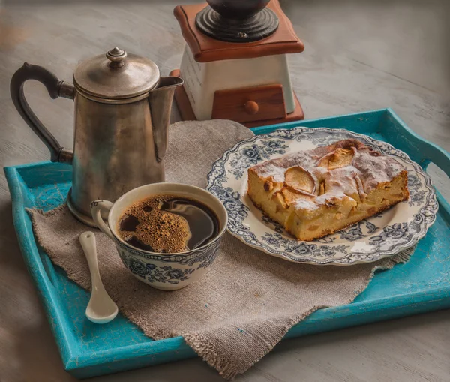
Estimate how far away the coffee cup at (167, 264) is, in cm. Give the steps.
Opposite edges: (92, 216), (227, 216)
True size parallel to the image plane ≈ 10.5 cm
Apparent size = 227 - 92 = 135 px
Focal length ≈ 1240 px
Distance = focal length · true size / apparent size = 1240 · 10.5 / 135 = 96.4 cm
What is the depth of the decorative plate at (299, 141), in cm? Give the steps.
Opposite edges: (206, 187), (434, 188)
True size parallel to the image plane ≈ 19.3 cm
Apparent size = √((434 - 206)² + (188 - 187)²) = 228 px
Distance = focal length · true size / apparent size = 1240 · 19.3 / 228 = 105.0 cm
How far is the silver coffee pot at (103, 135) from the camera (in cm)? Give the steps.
Opposite edges: (93, 57), (93, 225)
True size parallel to the image plane ≈ 13.6 cm
Apparent size = 225 - 57 = 168 px
Distance = focal length · true size / apparent size = 1240 · 13.6 / 168 = 100.4 cm
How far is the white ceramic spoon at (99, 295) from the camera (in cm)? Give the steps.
Opposite edges: (79, 236), (107, 323)
True size parallel to the image plane ≈ 7.1 cm
Apparent size = √((107 - 79)² + (323 - 236)²) = 91 px
Distance = focal length · true size / apparent size = 1240 · 7.1 / 91 = 96.7 cm
